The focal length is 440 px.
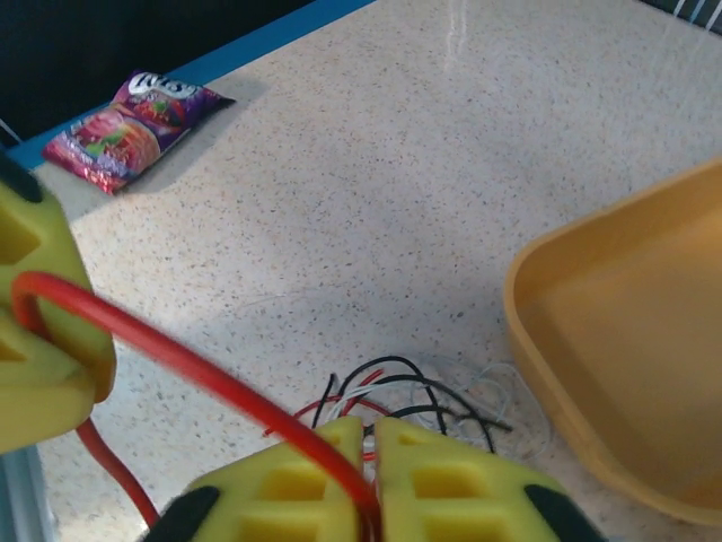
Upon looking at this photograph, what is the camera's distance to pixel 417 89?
17.71 inches

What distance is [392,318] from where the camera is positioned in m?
0.323

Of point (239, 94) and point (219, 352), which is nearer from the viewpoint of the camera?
point (219, 352)

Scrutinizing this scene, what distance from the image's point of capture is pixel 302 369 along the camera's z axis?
311 mm

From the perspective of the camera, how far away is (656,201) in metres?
0.282

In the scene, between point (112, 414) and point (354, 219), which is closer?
point (112, 414)

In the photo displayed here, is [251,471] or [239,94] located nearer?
[251,471]

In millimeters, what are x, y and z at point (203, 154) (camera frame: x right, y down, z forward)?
(-159, -121, 439)

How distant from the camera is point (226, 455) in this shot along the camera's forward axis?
286 mm

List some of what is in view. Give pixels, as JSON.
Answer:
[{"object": "red cable", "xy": [192, 367]}]

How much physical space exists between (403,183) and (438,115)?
0.301ft

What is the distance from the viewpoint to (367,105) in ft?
1.466

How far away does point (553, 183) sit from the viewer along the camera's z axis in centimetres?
36.8

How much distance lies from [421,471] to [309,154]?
1.257ft

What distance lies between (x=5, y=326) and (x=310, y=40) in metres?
0.535

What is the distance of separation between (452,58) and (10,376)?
49.8 cm

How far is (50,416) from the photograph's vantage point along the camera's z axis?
71 millimetres

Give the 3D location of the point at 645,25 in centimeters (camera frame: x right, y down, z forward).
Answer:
(29.9, -26.4, 46.1)
